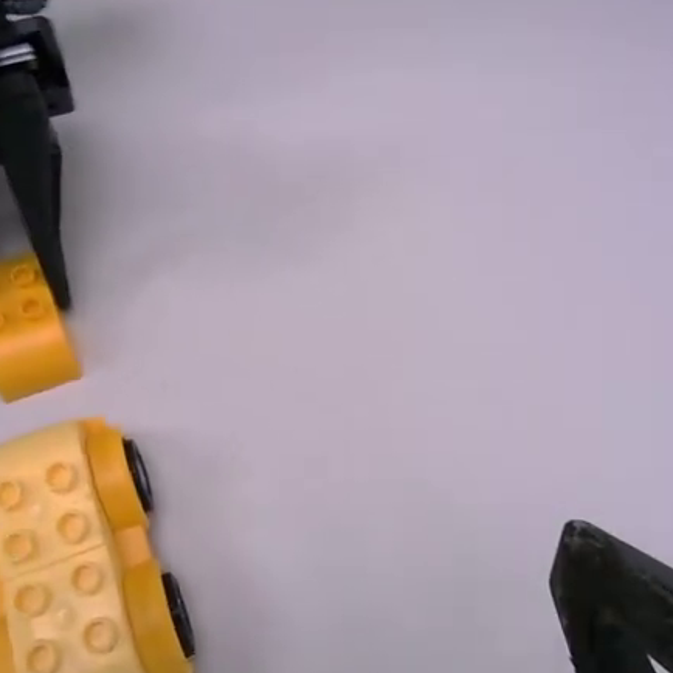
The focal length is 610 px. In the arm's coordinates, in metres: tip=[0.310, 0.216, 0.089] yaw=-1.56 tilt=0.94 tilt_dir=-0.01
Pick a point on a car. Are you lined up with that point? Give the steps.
Car: at (69, 571)
Going straight down, the gripper lands at: (252, 614)
Gap right in the picture ~ -0.054 m
Gap up in the picture ~ 0.009 m
Picture right, in the arm's axes = (cos(yaw), sin(yaw)) = (cos(-1.56), sin(-1.56)) = (0.011, -1.000)
Picture up, in the arm's axes = (-sin(yaw), cos(yaw)) = (1.000, 0.011)
Move = gap right * picture right + gap up * picture up = -0.054 * (0.011, -1.000) + 0.009 * (1.000, 0.011) = (0.008, 0.054) m
Target = tip + move = (0.310, 0.216) + (0.008, 0.054) = (0.318, 0.270) m
Distance to move = sqrt(0.008**2 + 0.054**2) = 0.055 m
Lined up (within 0.02 m)? 0.055 >= 0.02, so no
